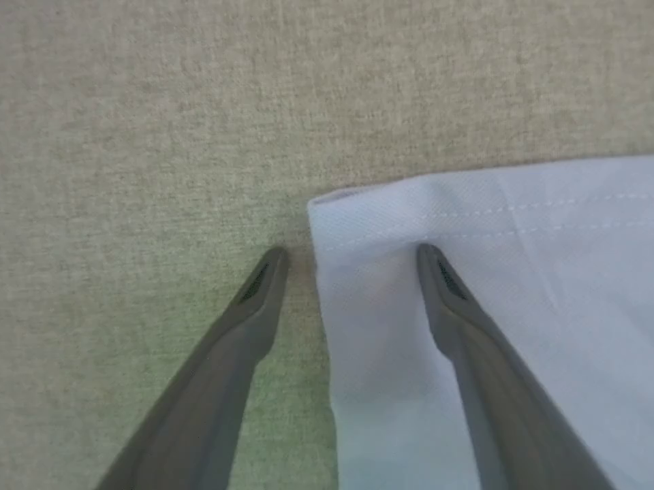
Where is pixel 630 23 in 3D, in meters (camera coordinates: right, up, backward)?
(0.081, 0.059, -0.079)

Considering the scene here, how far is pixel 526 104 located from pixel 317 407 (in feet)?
0.352

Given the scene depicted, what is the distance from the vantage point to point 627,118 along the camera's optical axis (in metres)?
0.084

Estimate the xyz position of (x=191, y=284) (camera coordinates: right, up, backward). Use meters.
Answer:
(-0.040, -0.012, -0.101)

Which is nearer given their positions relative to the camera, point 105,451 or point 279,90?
point 279,90

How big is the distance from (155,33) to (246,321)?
0.083m

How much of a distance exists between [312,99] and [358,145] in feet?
0.058

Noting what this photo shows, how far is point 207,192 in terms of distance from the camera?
0.315 ft

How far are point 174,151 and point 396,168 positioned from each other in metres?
0.063

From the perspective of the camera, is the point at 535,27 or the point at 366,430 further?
the point at 366,430

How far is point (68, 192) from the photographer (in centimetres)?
10.1

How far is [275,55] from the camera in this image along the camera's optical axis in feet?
0.289

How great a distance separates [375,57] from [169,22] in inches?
2.28

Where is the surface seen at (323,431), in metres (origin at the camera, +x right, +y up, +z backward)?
(-0.001, -0.059, -0.106)

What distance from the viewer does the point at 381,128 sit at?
3.53 inches

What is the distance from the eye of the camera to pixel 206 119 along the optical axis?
0.304 feet

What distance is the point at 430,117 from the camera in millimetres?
88

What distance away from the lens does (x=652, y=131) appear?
0.275 feet

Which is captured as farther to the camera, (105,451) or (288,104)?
(105,451)

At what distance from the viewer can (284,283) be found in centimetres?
9.5

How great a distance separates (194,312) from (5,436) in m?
0.097
